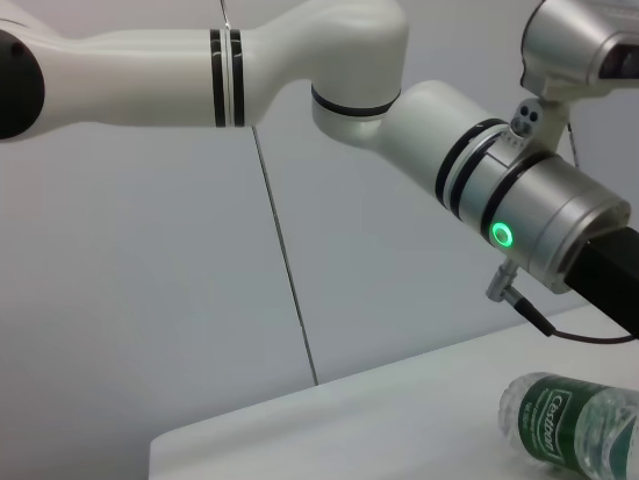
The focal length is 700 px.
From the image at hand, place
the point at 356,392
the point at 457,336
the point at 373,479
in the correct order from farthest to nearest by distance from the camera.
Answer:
the point at 457,336 → the point at 356,392 → the point at 373,479

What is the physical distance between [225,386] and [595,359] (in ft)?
1.371

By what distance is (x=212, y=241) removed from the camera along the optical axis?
2.742ft

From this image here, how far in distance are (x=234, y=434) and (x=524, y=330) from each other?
15.08 inches

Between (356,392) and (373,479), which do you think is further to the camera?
(356,392)

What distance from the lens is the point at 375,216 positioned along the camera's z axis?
0.871m

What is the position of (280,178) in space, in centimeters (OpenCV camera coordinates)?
(-4.7, -7.4, 84.8)

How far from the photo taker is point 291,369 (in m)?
0.857

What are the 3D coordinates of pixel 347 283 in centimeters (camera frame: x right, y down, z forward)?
(3.5, 5.3, 86.7)

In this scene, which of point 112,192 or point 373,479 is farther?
point 112,192

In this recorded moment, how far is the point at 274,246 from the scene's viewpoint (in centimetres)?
85.0

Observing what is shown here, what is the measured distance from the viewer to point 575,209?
381mm

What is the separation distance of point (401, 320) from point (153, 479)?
35.9cm

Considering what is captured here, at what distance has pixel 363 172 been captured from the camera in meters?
0.866

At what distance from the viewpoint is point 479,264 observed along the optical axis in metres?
0.898

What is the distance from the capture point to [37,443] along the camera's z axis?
2.643 feet

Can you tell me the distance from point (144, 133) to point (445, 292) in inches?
16.26

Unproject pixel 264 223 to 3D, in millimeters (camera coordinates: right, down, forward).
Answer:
(-66, -20, 847)

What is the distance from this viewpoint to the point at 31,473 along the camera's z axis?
805mm

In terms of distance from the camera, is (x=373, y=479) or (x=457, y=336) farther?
(x=457, y=336)

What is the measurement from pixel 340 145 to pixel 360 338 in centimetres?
24.0

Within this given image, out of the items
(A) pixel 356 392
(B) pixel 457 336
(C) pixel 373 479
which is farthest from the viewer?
(B) pixel 457 336

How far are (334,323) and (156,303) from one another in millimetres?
213
